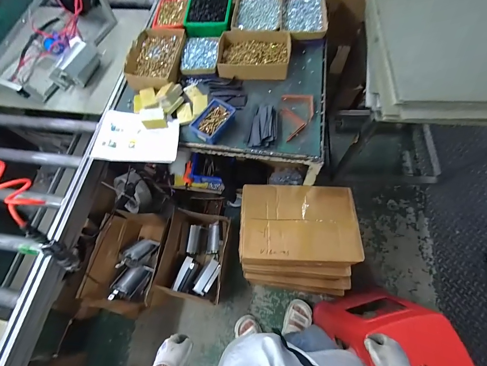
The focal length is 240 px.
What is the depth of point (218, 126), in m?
0.783
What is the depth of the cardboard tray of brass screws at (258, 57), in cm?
91.3
